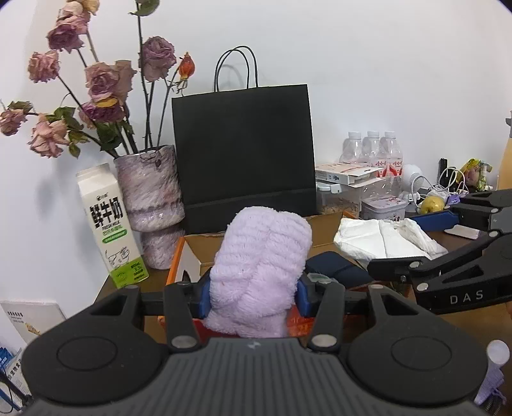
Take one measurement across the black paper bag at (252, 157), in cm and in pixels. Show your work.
Actual size ≈ 24.9 cm
Endpoints: (178, 165), (313, 151)
Size in the image = √((313 - 178)² + (165 - 151)²) = 136 px
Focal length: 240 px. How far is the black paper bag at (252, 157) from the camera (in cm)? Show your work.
Depth = focal length · actual size / size in the image = 240 · 24.9 / 136 = 43.9 cm
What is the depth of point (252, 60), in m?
0.46
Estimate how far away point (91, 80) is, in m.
0.24
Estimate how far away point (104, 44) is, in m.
0.37
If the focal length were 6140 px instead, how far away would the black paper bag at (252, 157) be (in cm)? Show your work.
Depth = focal length · actual size / size in the image = 6140 · 24.9 / 136 = 1124.2 cm
